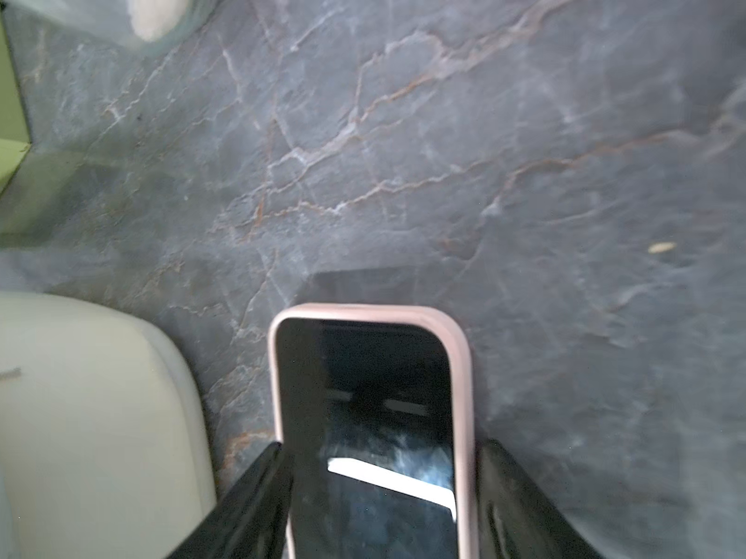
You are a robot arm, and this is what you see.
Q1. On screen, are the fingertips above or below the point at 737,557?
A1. Above.

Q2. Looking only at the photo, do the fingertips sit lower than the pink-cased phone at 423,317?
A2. Yes.

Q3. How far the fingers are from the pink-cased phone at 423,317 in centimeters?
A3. Around 4.2 cm.

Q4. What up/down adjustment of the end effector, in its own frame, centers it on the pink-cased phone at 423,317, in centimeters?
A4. Up 3.7 cm.

